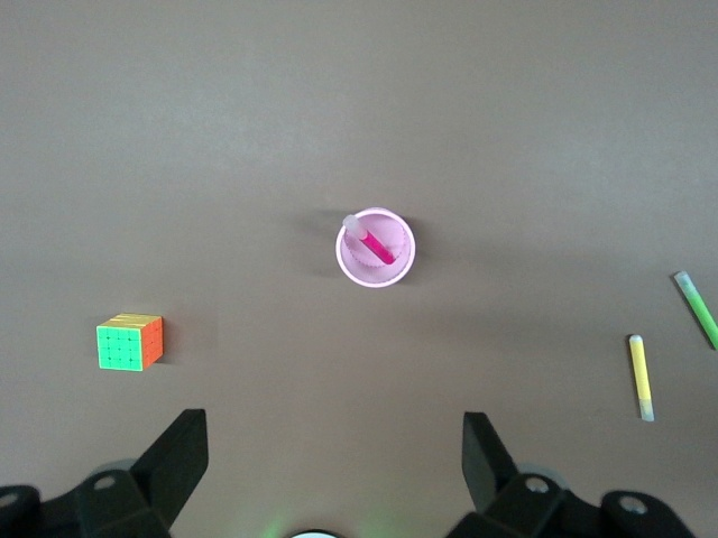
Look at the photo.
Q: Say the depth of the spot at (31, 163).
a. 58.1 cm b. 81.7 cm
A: a. 58.1 cm
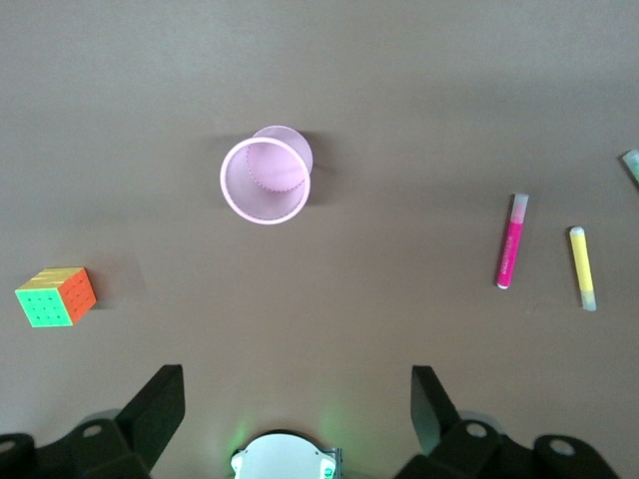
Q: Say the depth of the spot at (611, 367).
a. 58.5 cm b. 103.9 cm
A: a. 58.5 cm
